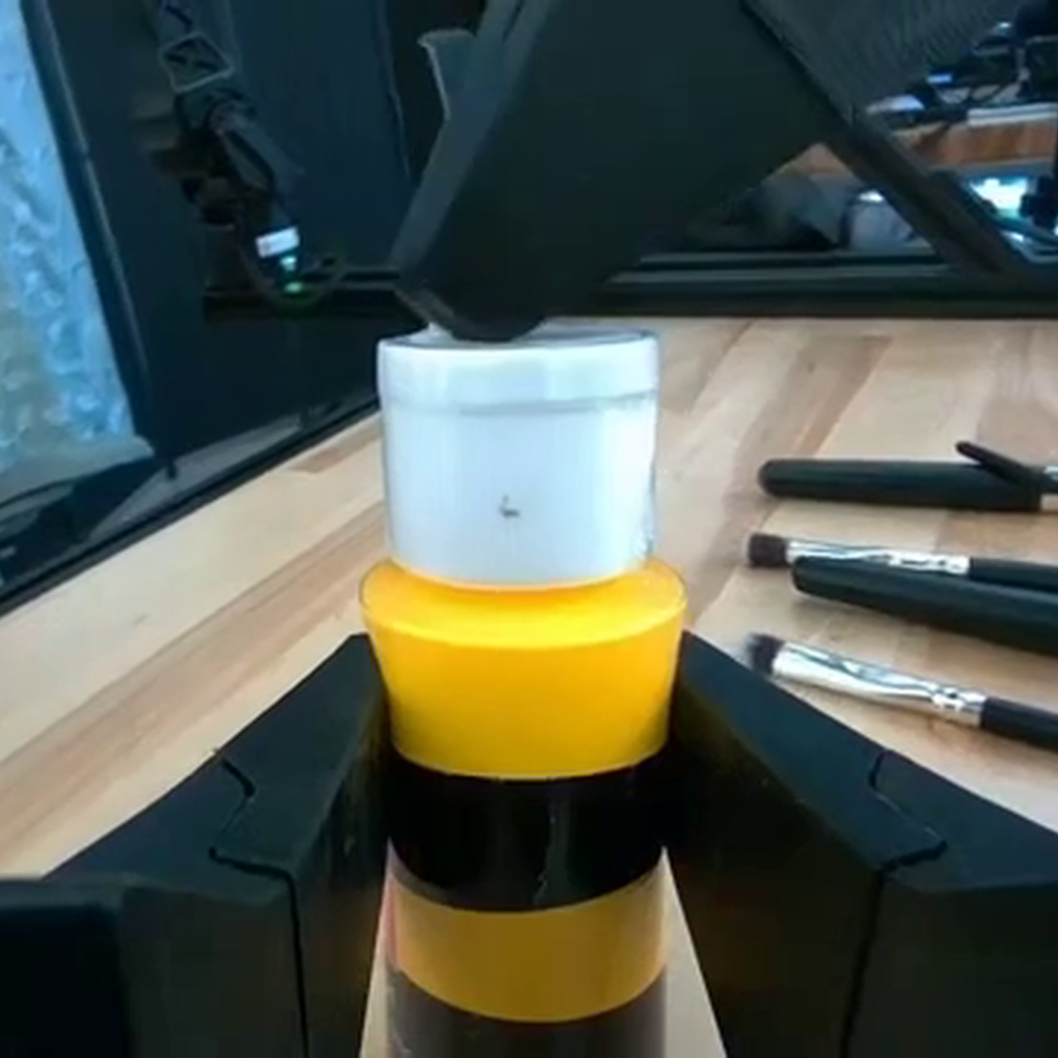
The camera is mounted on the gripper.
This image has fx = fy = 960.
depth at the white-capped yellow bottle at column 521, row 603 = 87 mm
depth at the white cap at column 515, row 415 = 81 mm
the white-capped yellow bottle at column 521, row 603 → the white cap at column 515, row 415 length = 17 mm
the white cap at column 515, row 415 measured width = 24 mm
